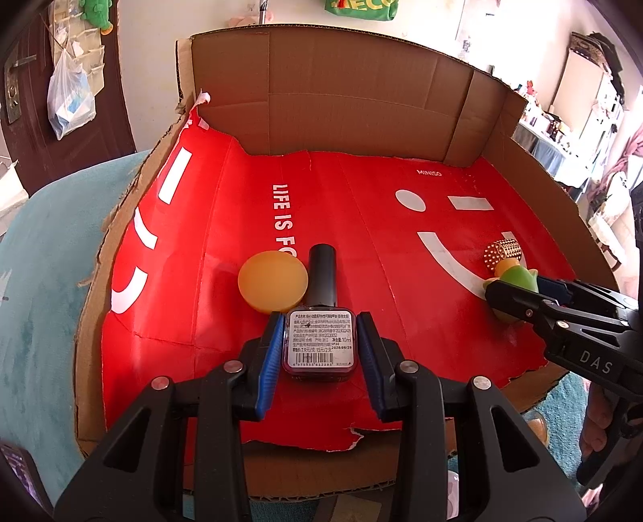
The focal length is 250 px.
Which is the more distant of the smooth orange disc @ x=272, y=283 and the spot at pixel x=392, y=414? The smooth orange disc @ x=272, y=283 is farther.
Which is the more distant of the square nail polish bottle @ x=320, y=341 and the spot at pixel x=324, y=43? The spot at pixel x=324, y=43 is farther.
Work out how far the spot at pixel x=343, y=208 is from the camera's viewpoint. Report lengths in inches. That's 7.7 inches.
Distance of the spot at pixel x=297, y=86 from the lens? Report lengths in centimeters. I'd say 18.7 centimeters.
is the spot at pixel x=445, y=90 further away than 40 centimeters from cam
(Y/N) N
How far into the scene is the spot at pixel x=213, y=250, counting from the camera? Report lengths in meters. 0.140 meters, roughly.
